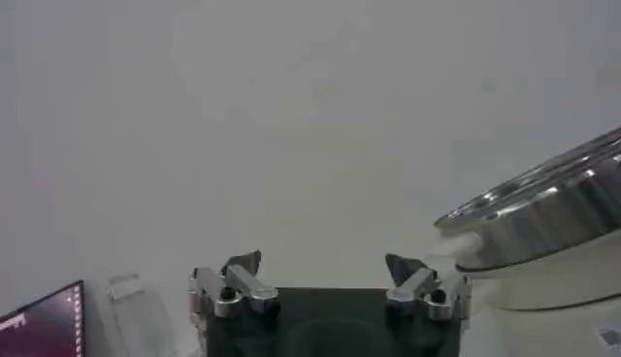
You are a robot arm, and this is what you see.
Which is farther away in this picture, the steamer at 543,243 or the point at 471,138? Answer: the point at 471,138
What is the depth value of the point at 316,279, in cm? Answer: 68.1 cm
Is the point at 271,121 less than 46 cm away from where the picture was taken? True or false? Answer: false
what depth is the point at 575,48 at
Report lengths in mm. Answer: 764 mm
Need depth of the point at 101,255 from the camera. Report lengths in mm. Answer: 706 mm
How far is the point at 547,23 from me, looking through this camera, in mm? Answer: 778 mm
